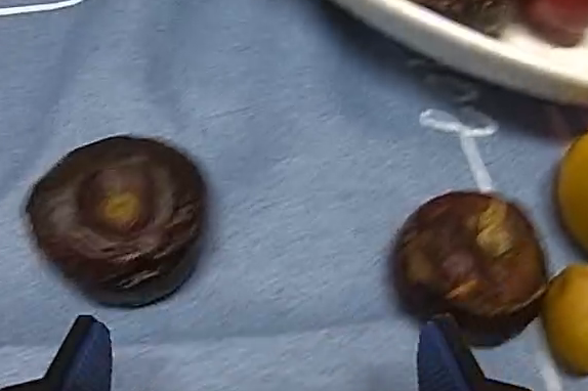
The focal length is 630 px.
From the camera's view, is the claim 'the dark wrinkled fruit seen at <120, 208> is not left of the small tan round fruit seen at <587, 301>' mistaken?
Yes

If this image were shown on a transparent display and viewed from its back, is the dark wrinkled fruit seen at <120, 208> to the left or right of the small tan round fruit seen at <587, 301>?
Right

